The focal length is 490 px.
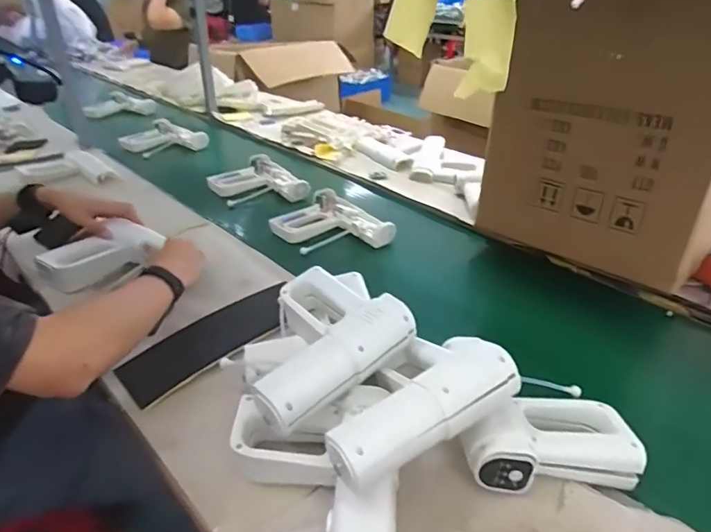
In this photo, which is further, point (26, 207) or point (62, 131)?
point (62, 131)

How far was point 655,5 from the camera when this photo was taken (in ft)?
2.18

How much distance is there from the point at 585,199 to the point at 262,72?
198.2 cm

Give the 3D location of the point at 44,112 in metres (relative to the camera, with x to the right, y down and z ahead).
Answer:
(-1.317, -0.650, 2.081)

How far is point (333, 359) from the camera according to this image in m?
0.55

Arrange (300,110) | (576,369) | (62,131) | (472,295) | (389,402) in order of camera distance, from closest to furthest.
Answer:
(389,402)
(576,369)
(472,295)
(300,110)
(62,131)

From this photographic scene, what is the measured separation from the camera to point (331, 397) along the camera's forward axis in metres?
0.55

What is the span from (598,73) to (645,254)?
0.948 feet

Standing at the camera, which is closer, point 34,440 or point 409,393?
point 409,393

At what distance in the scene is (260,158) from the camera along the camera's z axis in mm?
1340

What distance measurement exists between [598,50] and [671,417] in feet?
1.95

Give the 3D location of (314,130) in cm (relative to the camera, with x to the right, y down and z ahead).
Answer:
(-12.5, -41.7, 150.2)

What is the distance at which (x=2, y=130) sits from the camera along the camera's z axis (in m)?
1.92

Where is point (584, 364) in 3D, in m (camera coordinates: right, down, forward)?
(0.399, 0.172, 0.844)

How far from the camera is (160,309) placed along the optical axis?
0.67m

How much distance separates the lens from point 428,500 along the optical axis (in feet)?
1.67

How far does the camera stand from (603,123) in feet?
2.47

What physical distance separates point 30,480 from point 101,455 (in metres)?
0.11

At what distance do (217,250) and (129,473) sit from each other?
0.48 metres

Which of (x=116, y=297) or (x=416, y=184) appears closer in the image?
(x=116, y=297)

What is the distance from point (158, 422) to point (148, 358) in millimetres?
131

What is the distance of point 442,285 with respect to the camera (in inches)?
37.50

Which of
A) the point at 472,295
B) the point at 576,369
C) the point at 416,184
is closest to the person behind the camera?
the point at 576,369
